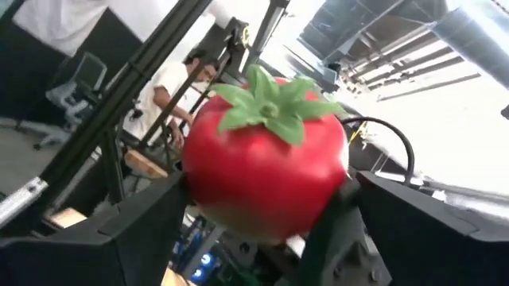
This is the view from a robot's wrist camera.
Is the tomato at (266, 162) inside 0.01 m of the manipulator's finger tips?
No.
